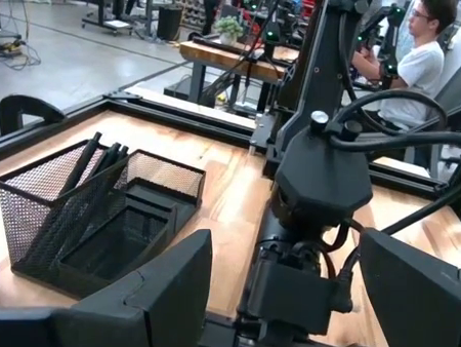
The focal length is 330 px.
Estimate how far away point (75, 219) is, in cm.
29.3
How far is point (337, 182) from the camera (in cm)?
22.8
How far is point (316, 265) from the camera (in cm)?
24.0
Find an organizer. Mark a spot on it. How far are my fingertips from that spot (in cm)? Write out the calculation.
Where the fingertips would meet: at (292, 245), depth: about 11.0 cm
Organizer: at (87, 234), depth: about 32.7 cm
Forward = object depth - fingertip depth = 32.7 - 11.0 = 21.7 cm
Right of the fingertips: about -18.2 cm
Down from the fingertips: about 2.7 cm
Distance = sqrt(forward^2 + right^2 + down^2) = sqrt(21.7^2 + (-18.2)^2 + 2.7^2) = 28.5 cm
